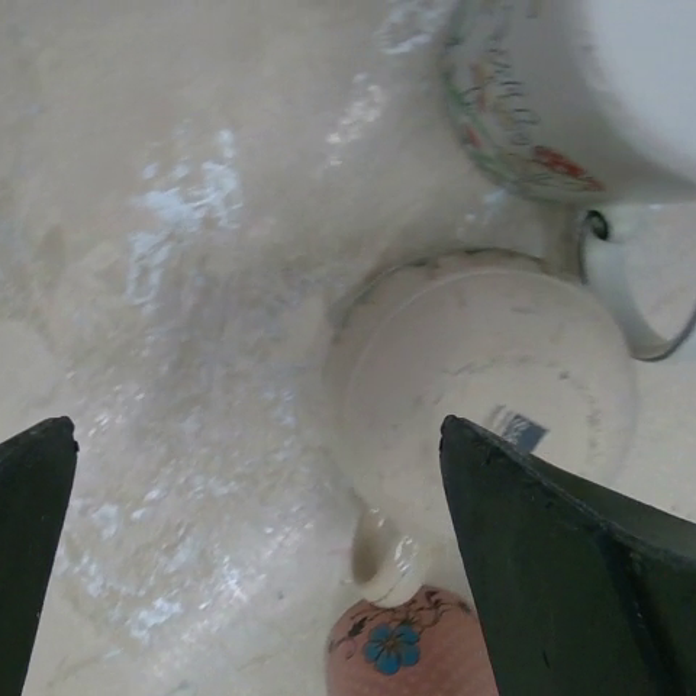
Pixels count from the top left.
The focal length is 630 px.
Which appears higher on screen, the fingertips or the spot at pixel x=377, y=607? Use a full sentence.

In the photo, the fingertips appear higher than the spot at pixel x=377, y=607.

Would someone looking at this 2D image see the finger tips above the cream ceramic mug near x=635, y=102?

No.

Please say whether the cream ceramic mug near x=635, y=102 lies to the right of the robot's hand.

Yes

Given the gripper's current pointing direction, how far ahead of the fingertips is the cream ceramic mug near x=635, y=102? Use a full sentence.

The fingertips would come level with the cream ceramic mug near x=635, y=102 after a forward move of 2 inches.

